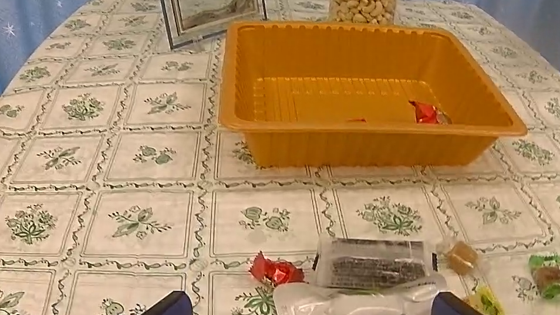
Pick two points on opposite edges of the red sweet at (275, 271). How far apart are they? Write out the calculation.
Physical size: about 3.6 cm
Opposite edges: (251, 264), (303, 281)
Size in pixels = sqrt((303 - 251)^2 + (281 - 264)^2) = 55 px
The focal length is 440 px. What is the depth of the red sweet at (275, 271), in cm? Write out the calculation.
Distance from the camera = focal length * physical size / size in pixels = 440 * 3.6 / 55 = 28.8 cm
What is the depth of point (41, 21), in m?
0.780
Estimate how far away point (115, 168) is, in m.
0.367
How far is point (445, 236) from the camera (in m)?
0.342
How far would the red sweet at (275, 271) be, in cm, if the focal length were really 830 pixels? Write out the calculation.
Distance from the camera = focal length * physical size / size in pixels = 830 * 3.6 / 55 = 54.3 cm
